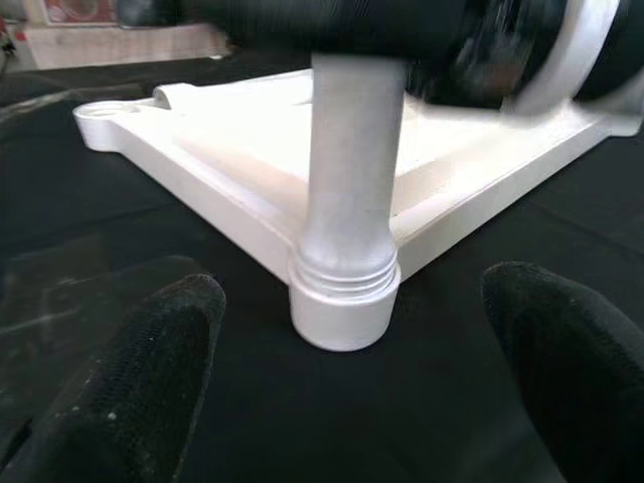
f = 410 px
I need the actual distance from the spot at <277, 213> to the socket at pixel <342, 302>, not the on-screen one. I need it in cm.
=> distance from the spot at <277, 213> to the socket at pixel <342, 302> is roughly 7.7 cm
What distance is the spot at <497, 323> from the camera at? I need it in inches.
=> The z-distance from the camera to the spot at <497, 323> is 3.7 in.
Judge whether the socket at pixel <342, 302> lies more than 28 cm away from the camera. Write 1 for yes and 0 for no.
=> 0
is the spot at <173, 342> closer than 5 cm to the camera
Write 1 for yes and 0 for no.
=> 0
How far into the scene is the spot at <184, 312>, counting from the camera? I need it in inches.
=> The spot at <184, 312> lies at roughly 3.1 in from the camera.
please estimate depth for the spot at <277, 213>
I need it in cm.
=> The spot at <277, 213> is at a depth of 22.8 cm.
